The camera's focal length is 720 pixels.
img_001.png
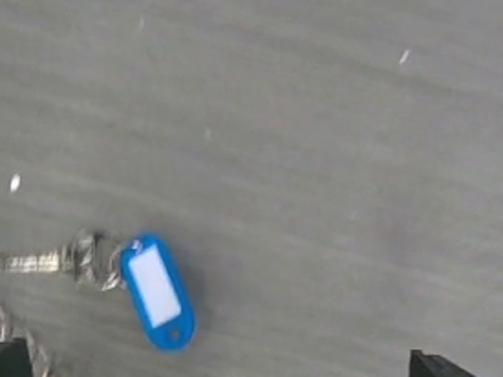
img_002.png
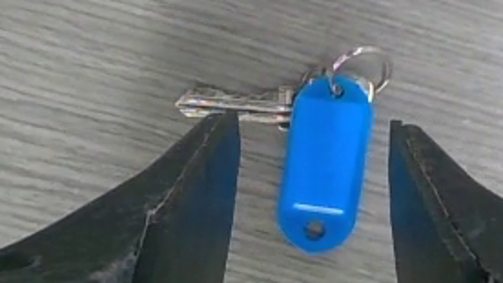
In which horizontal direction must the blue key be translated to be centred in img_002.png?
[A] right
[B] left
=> B
